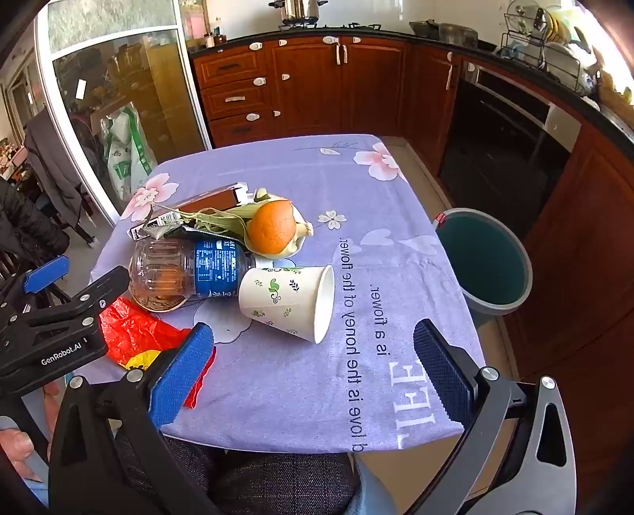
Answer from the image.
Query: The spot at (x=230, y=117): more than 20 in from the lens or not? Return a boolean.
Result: true
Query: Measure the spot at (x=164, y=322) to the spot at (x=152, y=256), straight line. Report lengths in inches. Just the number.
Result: 3.8
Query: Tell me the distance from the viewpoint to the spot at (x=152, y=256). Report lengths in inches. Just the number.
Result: 8.3
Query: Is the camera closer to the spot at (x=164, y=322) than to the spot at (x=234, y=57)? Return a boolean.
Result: true
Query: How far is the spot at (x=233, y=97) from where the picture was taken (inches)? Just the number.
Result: 45.4
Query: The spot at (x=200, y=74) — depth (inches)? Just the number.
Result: 39.4
